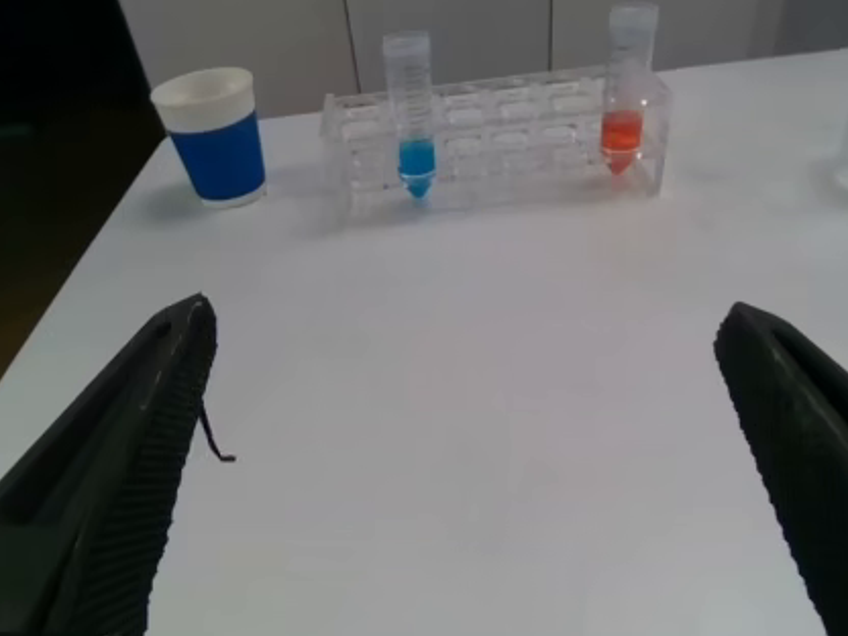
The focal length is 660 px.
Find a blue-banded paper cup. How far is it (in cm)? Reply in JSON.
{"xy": [204, 102], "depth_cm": 47.1}
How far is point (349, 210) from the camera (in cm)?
49.9
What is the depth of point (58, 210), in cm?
236.4
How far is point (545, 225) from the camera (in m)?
0.457
